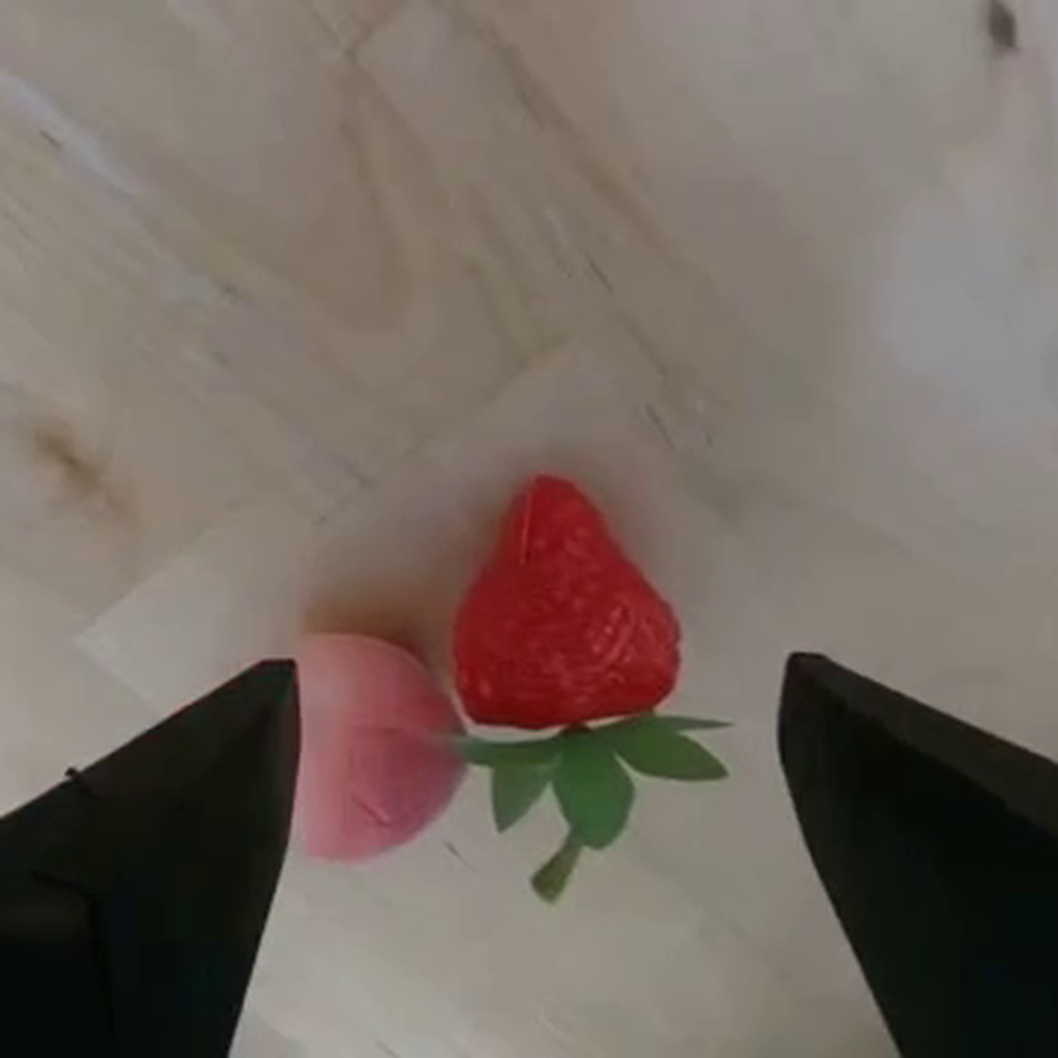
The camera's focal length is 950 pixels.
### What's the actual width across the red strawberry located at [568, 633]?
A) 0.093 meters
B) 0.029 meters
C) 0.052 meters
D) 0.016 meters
B)

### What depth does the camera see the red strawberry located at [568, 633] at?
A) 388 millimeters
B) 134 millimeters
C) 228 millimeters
B)

